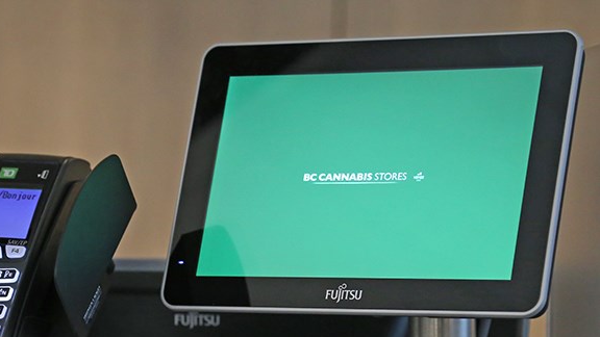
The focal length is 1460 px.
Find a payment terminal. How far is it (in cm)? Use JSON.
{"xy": [10, 268], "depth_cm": 108.4}
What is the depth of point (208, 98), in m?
1.16
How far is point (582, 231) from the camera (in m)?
1.21
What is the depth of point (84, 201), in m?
1.11
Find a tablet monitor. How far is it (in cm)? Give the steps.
Pixel: (375, 175)
Endpoints: (178, 209), (569, 144)
Size in pixels = √((569 - 178)² + (209 - 144)²) = 396 px
True size ≈ 29.8 cm
Distance = focal length · true size / size in pixels = 1460 · 29.8 / 396 = 109.9 cm
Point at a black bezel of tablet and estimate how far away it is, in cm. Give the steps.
Pixel: (384, 290)
Endpoints: (175, 225), (569, 137)
Size in pixels = √((569 - 175)² + (225 - 137)²) = 404 px
True size ≈ 30.2 cm
Distance = focal length · true size / size in pixels = 1460 · 30.2 / 404 = 109.1 cm
